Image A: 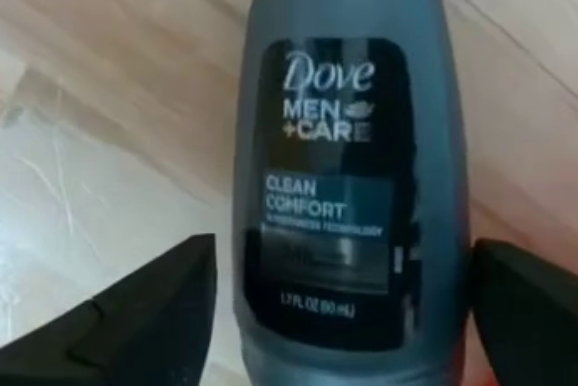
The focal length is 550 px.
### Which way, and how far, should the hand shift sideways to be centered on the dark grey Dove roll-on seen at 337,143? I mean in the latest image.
Left 0.3 cm

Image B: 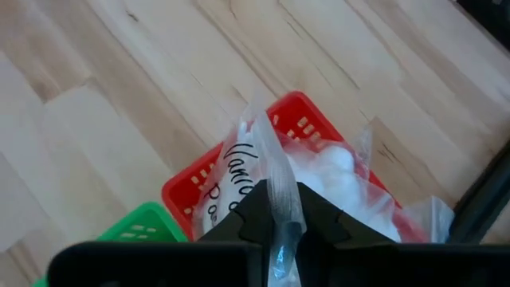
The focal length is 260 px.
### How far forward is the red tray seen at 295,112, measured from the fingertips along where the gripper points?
7.8 cm

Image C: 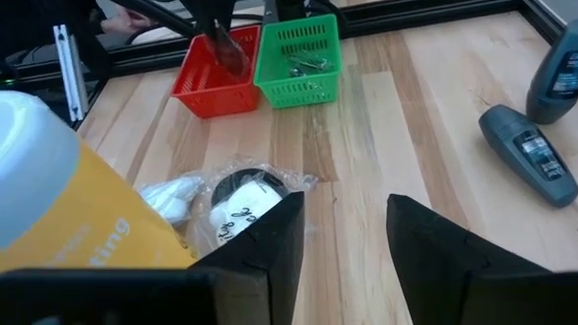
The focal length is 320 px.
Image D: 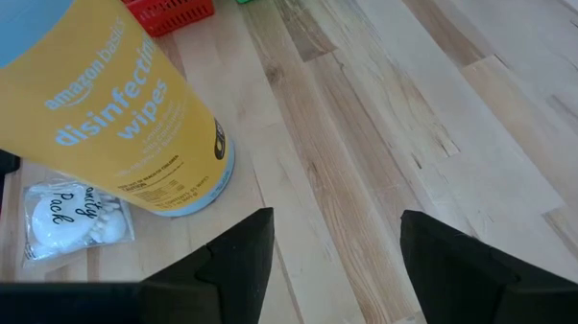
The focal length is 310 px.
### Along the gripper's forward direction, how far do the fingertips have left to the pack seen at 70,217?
14.6 cm

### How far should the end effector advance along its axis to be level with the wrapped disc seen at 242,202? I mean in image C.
18.6 cm

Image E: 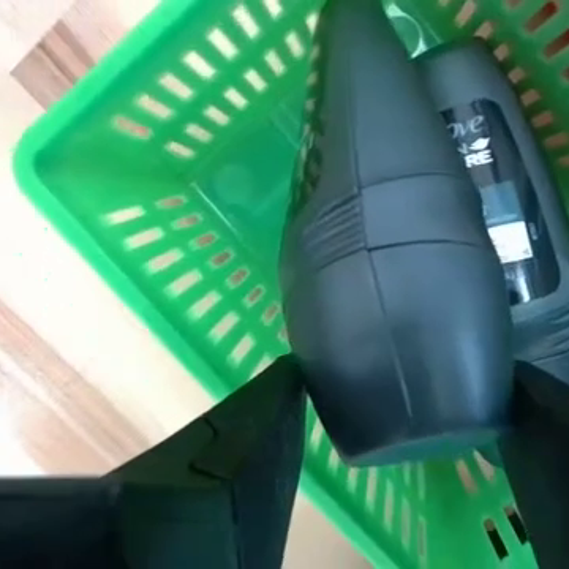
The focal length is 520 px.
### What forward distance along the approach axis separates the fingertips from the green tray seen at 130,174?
3.3 cm

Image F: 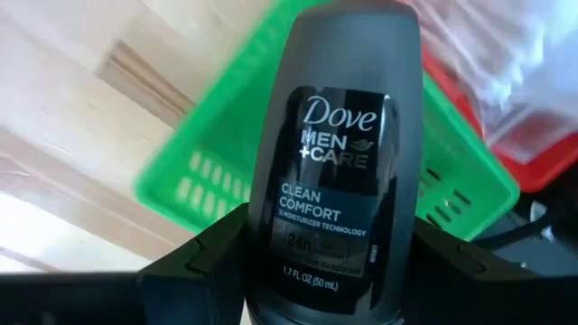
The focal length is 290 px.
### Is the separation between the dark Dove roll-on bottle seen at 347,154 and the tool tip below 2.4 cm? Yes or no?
No

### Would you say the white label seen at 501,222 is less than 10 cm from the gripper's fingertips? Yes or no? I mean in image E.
Yes

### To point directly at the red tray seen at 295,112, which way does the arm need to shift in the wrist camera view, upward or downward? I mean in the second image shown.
Up

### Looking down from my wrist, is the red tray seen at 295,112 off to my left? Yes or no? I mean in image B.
No

